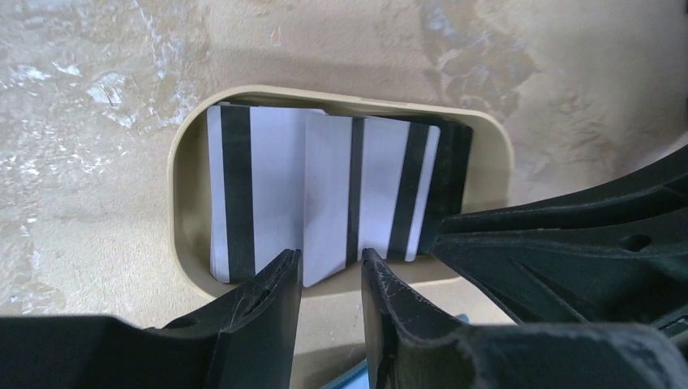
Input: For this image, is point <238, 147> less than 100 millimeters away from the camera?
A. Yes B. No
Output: B.
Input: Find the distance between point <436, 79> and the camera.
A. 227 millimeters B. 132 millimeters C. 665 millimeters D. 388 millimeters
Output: A.
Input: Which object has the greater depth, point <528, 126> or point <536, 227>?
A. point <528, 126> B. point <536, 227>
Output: A.
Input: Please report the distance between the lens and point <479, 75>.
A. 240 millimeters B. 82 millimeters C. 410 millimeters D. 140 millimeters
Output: A.
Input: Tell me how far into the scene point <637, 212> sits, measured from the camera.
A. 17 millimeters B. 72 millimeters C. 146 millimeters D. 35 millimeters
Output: C.
